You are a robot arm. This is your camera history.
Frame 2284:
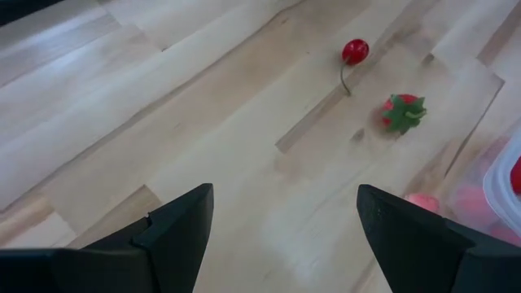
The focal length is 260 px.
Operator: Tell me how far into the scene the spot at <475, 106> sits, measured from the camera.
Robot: Approximately 0.284 meters.
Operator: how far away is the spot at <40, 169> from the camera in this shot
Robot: 0.187 meters, roughly.
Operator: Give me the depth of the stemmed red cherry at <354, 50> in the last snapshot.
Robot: 0.256 meters.
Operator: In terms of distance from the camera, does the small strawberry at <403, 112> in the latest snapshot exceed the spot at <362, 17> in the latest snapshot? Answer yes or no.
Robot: no
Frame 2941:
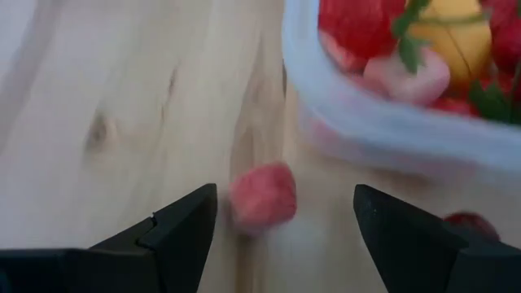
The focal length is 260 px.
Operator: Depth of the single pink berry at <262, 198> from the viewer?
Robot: Looks like 0.095 meters.
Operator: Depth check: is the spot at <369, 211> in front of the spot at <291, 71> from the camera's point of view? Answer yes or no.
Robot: no
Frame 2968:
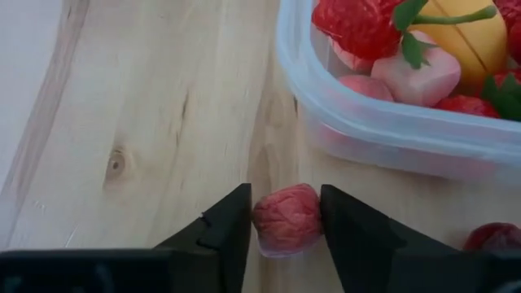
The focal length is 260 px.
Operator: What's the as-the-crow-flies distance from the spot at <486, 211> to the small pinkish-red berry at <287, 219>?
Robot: Somewhere around 0.093 meters.
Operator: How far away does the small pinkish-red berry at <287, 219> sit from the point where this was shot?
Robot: I'd say 0.096 meters.
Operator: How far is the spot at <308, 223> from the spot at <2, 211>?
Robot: My estimate is 0.130 meters.
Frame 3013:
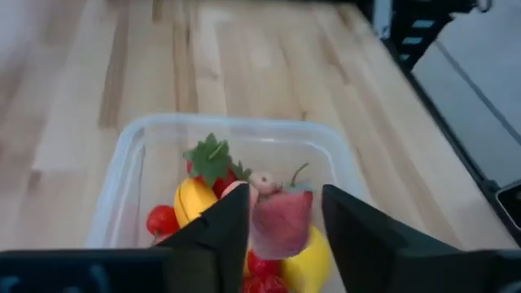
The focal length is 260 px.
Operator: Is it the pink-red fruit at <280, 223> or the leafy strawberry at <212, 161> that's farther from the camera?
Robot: That would be the leafy strawberry.
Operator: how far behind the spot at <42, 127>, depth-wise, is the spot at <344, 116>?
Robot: Just about 0.079 meters.
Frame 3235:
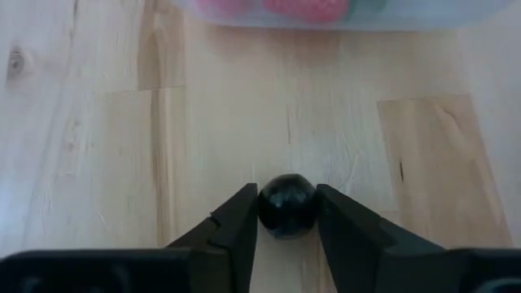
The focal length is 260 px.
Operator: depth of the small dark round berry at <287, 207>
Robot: It's about 0.098 meters away.
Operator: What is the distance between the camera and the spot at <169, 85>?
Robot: The spot at <169, 85> sits about 0.126 meters away.
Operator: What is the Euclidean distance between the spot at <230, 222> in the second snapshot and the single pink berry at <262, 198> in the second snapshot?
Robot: The distance is about 0.026 meters.
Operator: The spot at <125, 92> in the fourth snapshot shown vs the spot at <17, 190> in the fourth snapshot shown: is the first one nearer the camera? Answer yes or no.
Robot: no
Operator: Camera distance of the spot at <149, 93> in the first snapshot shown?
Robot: That's 0.222 meters.
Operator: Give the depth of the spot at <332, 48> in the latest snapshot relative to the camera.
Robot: Its depth is about 0.127 meters.
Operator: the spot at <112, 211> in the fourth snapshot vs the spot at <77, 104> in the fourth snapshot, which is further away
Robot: The farther one is the spot at <77, 104> in the fourth snapshot.
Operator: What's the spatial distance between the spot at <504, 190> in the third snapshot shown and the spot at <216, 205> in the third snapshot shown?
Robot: Roughly 0.131 meters in a straight line.
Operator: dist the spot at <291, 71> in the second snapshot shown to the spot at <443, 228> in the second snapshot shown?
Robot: I get 0.056 meters.
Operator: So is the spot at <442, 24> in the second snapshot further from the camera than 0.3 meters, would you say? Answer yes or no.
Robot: no
